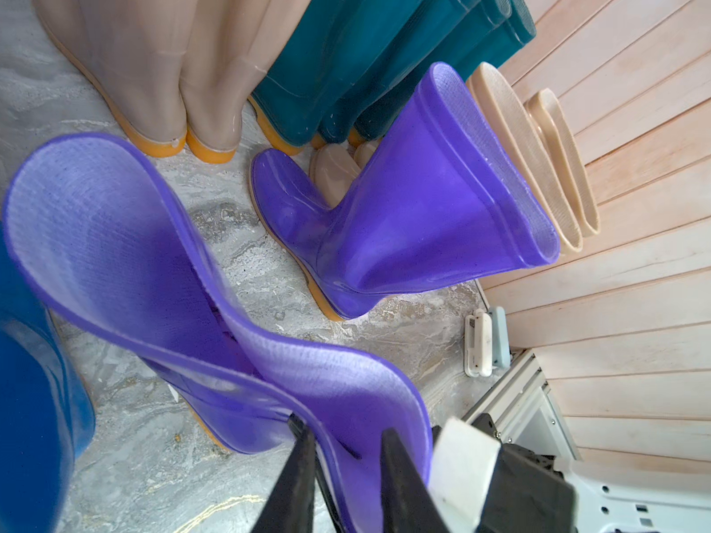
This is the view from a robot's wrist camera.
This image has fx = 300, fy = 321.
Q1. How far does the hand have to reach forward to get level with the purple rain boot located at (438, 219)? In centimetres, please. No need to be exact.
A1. The purple rain boot located at (438, 219) lies ahead of the gripper tips, along the gripper axis, by 17 centimetres.

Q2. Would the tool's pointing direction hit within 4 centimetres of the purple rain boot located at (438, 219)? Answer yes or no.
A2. no

